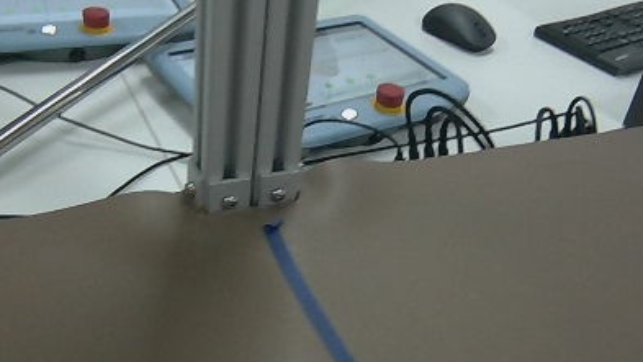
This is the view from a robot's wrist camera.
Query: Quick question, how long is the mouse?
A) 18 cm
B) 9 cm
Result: B
